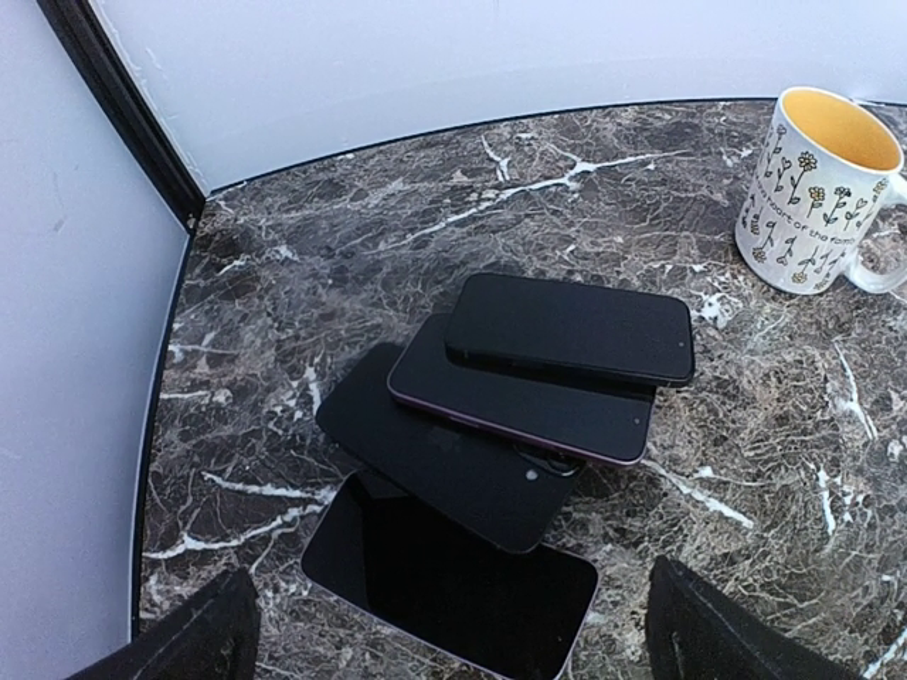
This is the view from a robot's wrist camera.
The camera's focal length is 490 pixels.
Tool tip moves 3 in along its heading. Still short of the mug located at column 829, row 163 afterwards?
yes
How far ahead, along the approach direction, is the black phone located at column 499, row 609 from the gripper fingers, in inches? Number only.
3.0
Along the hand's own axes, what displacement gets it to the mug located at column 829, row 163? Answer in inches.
right: 8.0, then up: 3.8, then forward: 5.9
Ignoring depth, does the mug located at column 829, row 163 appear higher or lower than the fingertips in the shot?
higher
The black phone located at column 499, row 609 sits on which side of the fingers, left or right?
right
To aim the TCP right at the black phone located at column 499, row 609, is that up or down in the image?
down
